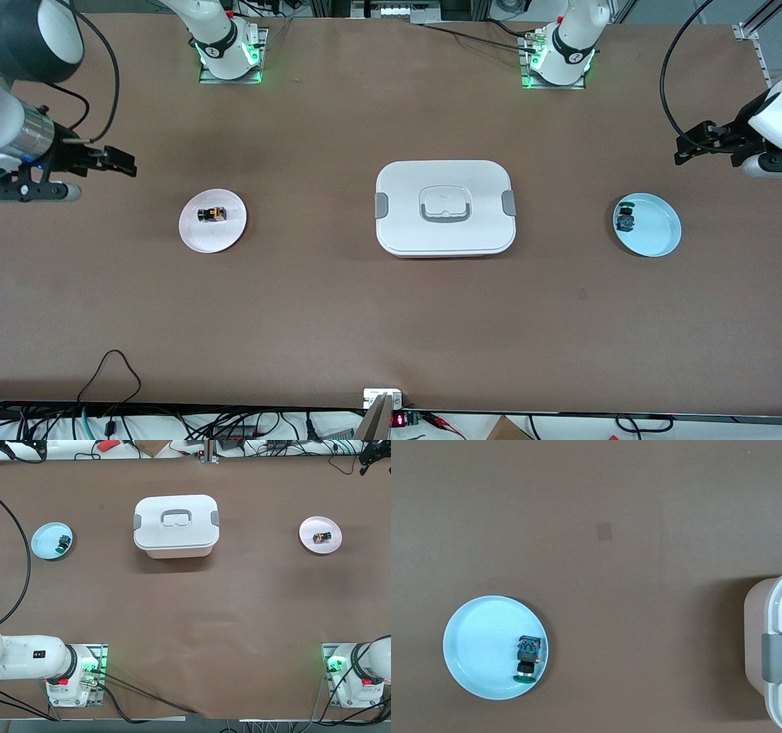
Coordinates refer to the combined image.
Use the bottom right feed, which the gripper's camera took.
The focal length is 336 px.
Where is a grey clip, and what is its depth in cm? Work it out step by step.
Location: (779, 656)
Edges: (777, 633), (777, 683)
Apparent size = 683 − 633 = 50 px
Physical size ≈ 6.5 cm
Depth = focal length × physical size / apparent size = 336 × 6.5 / 50 = 43.7 cm
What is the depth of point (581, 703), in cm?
60.4
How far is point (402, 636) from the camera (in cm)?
59.9
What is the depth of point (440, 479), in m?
0.558
